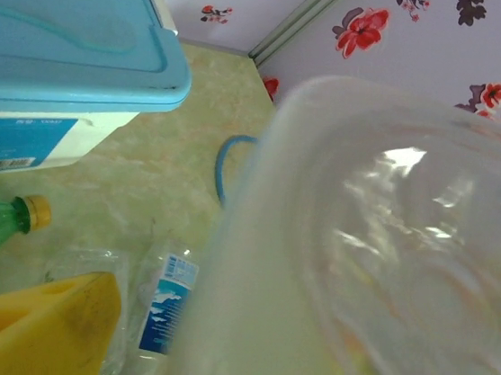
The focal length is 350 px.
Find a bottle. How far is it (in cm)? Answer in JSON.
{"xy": [23, 215], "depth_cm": 29.0}
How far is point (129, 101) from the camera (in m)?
0.25
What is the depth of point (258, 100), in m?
0.71
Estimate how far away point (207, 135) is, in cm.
55.5
